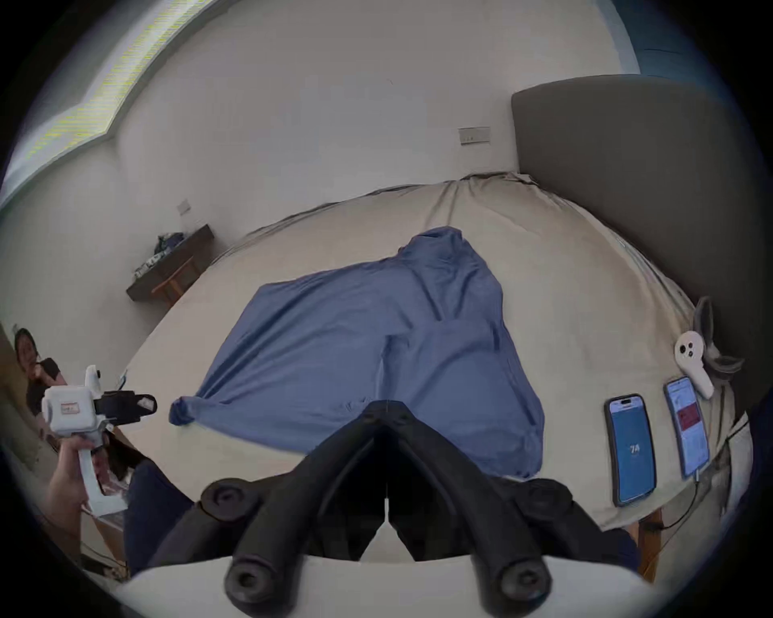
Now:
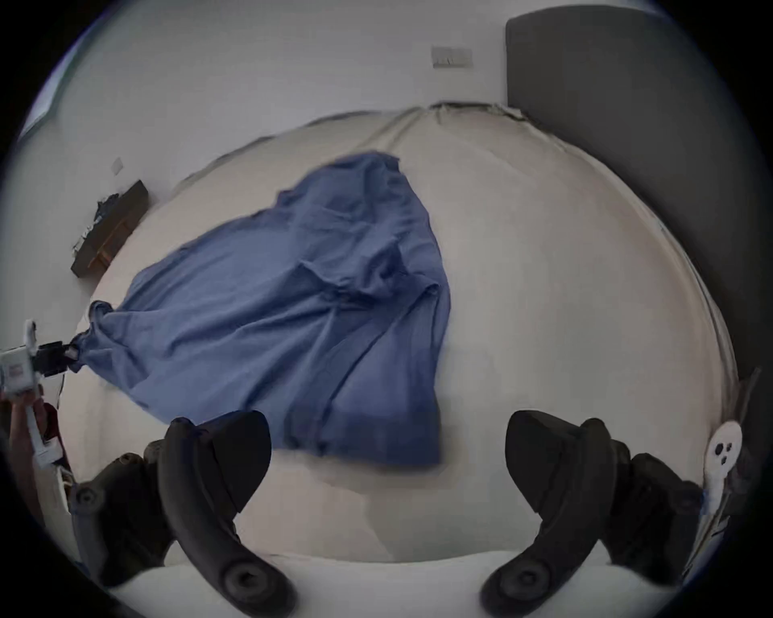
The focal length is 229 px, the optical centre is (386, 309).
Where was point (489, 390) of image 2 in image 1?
[526, 321]
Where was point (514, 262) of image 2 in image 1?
[529, 277]
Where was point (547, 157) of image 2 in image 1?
[547, 215]
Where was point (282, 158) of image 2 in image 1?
[369, 224]
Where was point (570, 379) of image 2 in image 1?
[560, 316]
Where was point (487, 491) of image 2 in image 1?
[536, 353]
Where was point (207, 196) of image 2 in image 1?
[306, 246]
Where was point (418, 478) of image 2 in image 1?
[509, 350]
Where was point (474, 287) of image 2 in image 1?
[513, 289]
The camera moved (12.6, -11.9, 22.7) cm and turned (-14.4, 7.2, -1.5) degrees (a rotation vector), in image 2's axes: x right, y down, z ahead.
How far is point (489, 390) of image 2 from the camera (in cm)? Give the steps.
Same point in image 1: (526, 321)
Lens distortion: too large to triangulate
Estimated depth ≈ 14.0 cm
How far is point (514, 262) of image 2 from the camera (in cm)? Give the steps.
Same point in image 1: (529, 277)
Lens distortion: too large to triangulate
Estimated depth ≈ 19.5 cm
